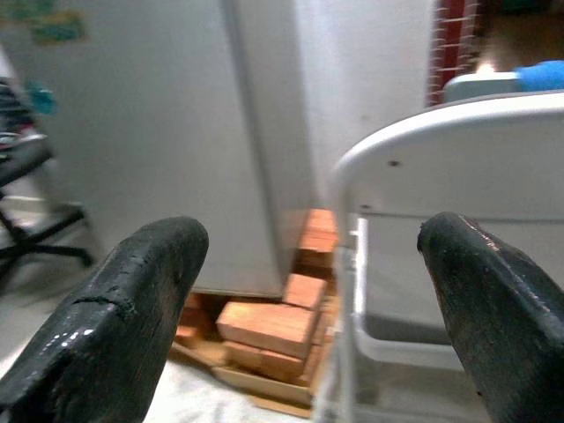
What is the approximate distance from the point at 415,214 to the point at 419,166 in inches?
3.46

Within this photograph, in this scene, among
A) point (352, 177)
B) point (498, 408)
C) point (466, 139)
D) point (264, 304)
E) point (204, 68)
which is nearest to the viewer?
point (498, 408)

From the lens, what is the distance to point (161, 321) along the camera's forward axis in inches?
2.90

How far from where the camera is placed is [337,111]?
3.013 ft

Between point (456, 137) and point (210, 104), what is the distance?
391 millimetres

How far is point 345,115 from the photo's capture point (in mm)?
920

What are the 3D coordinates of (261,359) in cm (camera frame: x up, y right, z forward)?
(-34.3, -4.3, 79.0)

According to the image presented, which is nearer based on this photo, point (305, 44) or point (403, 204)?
point (403, 204)

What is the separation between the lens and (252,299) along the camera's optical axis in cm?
82.3

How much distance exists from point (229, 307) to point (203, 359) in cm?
18.1

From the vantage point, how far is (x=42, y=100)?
0.631m

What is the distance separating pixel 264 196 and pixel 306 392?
0.456 m

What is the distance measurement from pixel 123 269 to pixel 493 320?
2.83 inches

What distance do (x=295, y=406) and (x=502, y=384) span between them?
83.4 centimetres

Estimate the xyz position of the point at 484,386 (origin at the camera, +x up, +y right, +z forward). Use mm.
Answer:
(-37, 42, 72)

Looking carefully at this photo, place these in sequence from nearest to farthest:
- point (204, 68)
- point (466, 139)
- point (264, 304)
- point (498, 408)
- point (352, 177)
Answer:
point (498, 408) → point (466, 139) → point (352, 177) → point (204, 68) → point (264, 304)

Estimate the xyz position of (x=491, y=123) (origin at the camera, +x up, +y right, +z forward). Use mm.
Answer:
(59, 150, 247)

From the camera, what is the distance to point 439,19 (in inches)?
28.95

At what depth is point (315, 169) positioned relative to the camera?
1032 millimetres

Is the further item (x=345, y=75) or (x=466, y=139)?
(x=345, y=75)

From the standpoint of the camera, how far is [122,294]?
60 millimetres

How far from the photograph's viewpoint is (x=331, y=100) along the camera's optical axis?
90.7 centimetres

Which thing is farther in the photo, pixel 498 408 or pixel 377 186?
pixel 377 186
